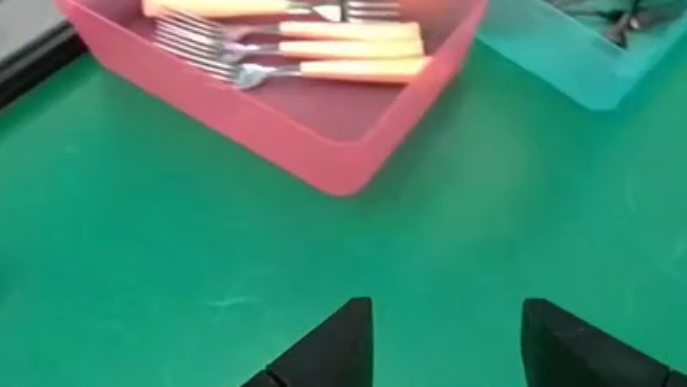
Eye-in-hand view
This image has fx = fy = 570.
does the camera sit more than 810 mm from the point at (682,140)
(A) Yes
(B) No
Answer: B
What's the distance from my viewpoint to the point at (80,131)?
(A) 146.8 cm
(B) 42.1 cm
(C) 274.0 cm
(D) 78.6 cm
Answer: B
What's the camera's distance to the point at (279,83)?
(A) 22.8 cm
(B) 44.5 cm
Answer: B
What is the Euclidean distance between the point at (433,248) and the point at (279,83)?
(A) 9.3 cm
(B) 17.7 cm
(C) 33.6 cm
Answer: B
